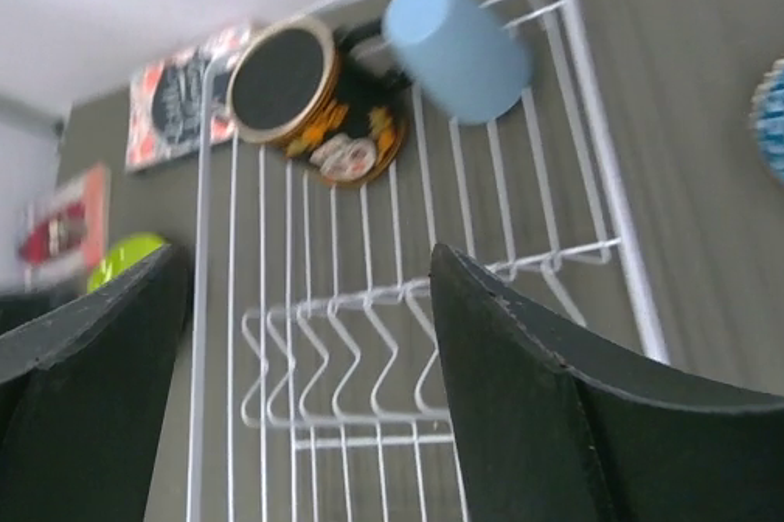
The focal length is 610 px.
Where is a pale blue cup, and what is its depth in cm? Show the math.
Location: (449, 41)
Endpoints: (419, 85), (491, 14)
Size in pixels = √((491 − 419)² + (85 − 14)²) = 101 px
True size ≈ 7.0 cm
Depth = focal length × true size ÷ size in pixels = 610 × 7.0 ÷ 101 = 42.3 cm
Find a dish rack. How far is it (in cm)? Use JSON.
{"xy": [339, 449], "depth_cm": 47.9}
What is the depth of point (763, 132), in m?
0.327
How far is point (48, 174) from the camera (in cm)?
93.7
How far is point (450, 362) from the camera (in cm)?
12.8
